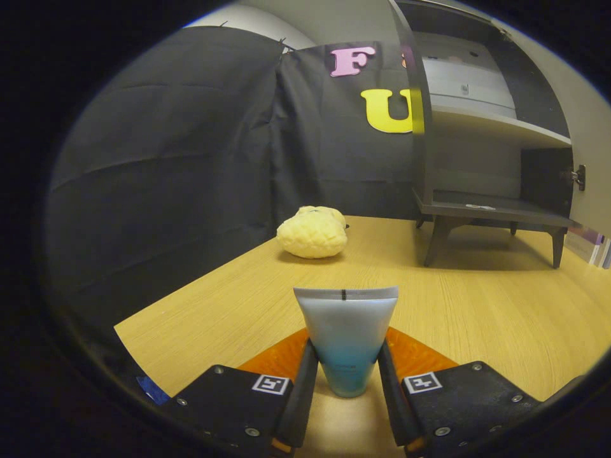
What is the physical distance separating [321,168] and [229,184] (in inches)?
15.43

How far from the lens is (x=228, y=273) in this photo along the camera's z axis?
1.221 feet

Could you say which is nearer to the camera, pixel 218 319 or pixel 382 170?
pixel 218 319

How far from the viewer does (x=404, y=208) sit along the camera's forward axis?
741mm

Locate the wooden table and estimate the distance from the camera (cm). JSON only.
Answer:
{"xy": [498, 305], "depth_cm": 16.9}

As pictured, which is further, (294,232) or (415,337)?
(294,232)

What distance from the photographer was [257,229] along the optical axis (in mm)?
913

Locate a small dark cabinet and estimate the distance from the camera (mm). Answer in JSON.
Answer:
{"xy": [485, 159], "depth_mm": 371}

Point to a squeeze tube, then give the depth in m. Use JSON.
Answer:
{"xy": [346, 334], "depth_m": 0.092}

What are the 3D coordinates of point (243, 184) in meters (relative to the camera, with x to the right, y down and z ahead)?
(-0.272, -0.217, 0.852)

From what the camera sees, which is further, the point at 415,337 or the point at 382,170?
the point at 382,170

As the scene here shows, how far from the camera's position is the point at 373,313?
0.286 ft

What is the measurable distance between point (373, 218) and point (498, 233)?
1.337ft

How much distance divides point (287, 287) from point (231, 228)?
593mm

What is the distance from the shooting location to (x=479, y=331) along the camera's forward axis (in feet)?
0.466

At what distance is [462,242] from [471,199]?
0.441 ft

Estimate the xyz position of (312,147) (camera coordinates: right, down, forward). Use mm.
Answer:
(17, -406, 853)

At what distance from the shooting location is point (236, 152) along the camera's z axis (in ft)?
2.653

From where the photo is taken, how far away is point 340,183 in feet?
2.730

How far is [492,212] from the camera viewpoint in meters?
0.216
